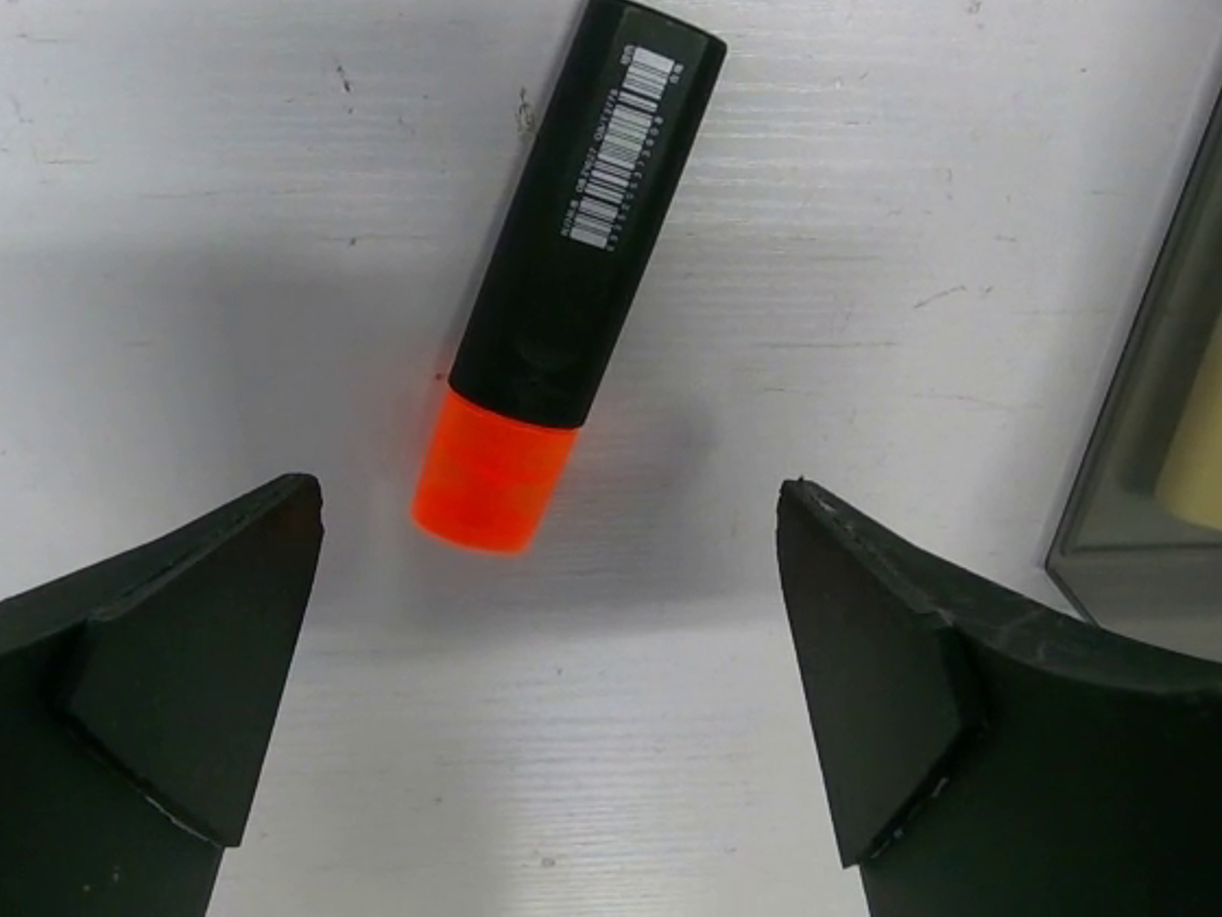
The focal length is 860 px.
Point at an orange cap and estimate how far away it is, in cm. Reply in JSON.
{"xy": [492, 470], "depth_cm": 16.4}
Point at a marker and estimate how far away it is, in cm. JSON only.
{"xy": [623, 118], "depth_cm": 13.9}
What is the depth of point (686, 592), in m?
0.206
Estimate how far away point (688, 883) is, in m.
0.263
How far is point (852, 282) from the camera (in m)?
0.169
